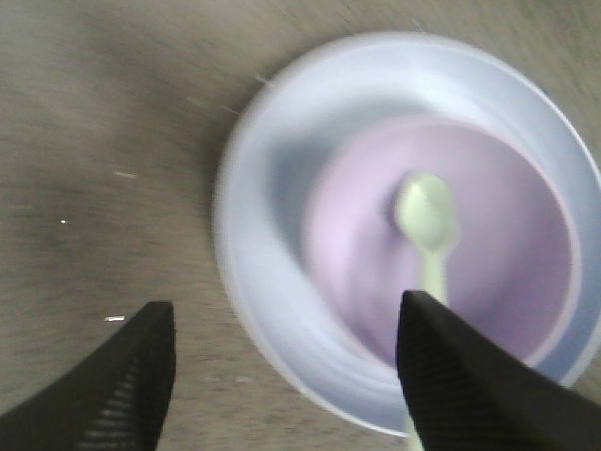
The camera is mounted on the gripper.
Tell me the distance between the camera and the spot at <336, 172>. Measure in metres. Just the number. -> 0.28
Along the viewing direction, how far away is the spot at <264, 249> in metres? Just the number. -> 0.29
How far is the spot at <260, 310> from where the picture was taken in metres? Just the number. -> 0.28
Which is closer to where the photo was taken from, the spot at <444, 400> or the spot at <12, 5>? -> spot at <444, 400>
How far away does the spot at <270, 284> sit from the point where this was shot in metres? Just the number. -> 0.28
